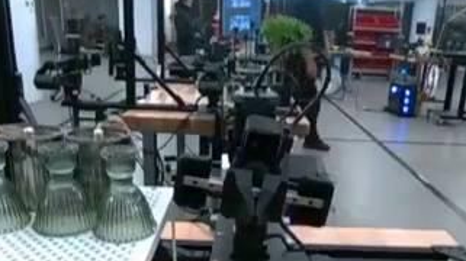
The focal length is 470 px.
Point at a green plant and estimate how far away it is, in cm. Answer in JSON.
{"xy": [285, 31], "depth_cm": 213.8}
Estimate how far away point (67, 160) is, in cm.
49.9
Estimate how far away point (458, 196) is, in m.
3.68
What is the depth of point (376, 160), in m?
4.54
